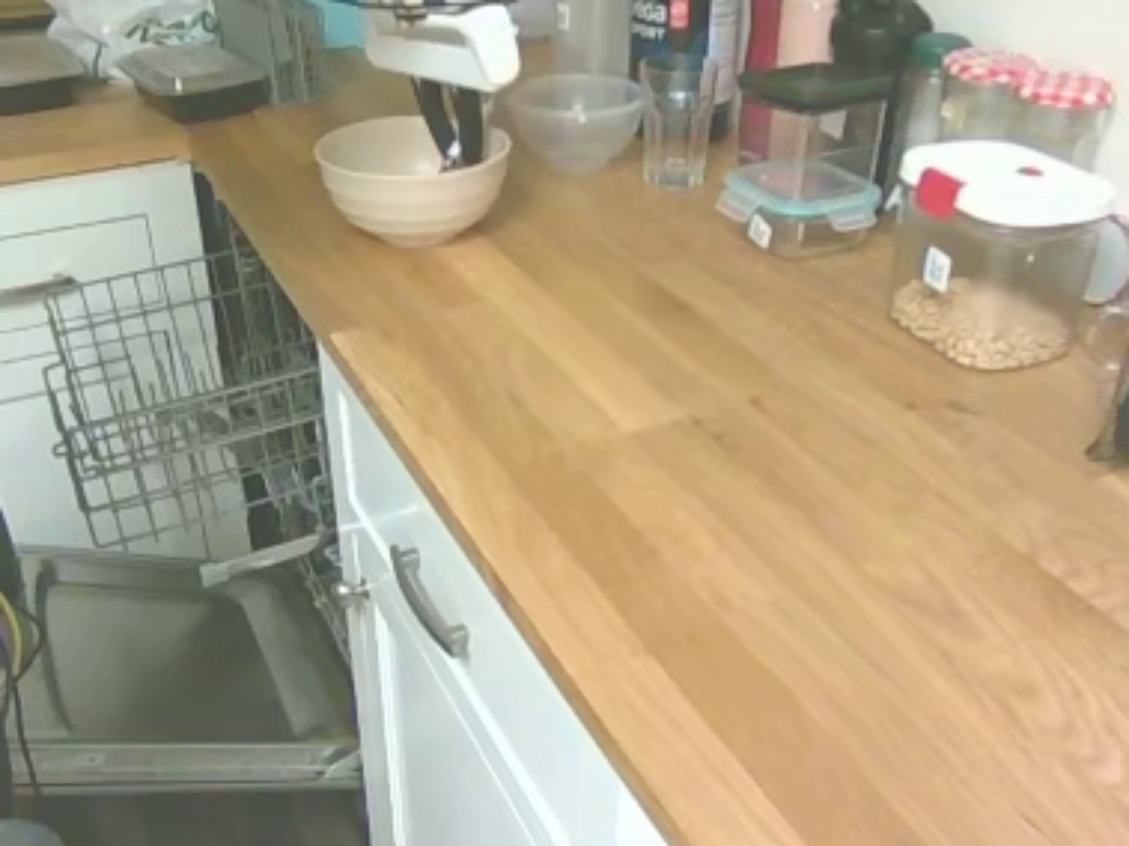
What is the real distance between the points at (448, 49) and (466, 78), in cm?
3.2
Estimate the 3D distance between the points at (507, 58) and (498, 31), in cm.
2.6
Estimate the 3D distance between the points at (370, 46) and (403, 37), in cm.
6.4
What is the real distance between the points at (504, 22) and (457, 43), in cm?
5.1
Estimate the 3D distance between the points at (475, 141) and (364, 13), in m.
0.167
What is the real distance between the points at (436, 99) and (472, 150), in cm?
6.3
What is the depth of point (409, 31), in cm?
110.4
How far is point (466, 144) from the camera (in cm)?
114.2
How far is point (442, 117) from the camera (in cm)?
116.4
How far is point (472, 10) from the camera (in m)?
1.024
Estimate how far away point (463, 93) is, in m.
1.102
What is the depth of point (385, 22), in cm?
112.5
